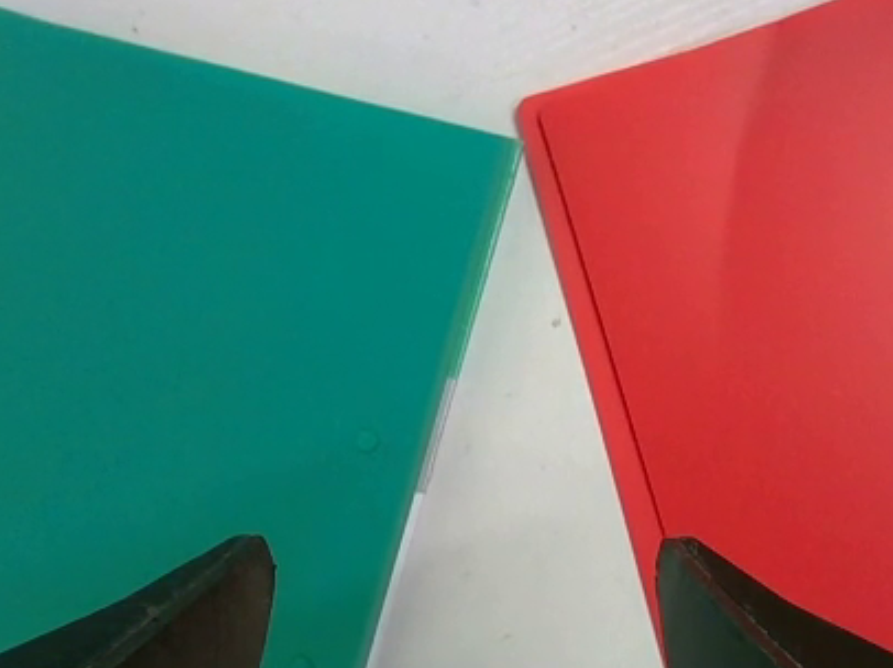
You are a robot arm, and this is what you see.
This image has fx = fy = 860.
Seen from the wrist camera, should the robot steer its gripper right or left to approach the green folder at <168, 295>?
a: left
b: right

a

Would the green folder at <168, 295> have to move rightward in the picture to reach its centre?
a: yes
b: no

a

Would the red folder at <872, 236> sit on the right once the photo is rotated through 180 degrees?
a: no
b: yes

a

